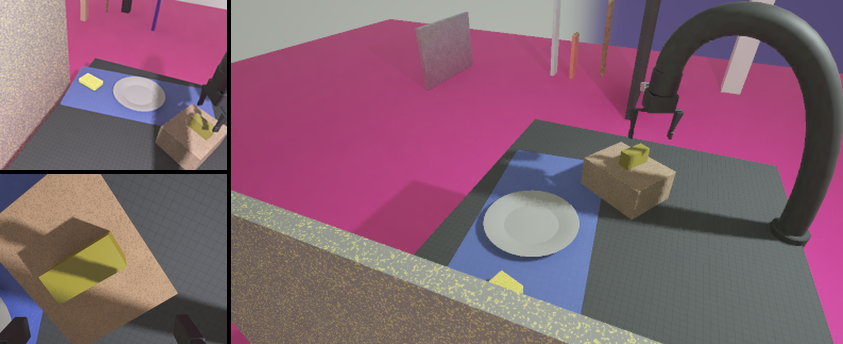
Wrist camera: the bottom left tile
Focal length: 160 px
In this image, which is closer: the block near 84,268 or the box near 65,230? The block.
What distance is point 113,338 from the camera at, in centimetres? About 34 cm.
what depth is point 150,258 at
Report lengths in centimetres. About 20 cm.
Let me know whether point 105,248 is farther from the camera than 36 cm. No.
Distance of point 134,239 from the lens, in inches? About 8 in.
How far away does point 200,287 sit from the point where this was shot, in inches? About 12 in.
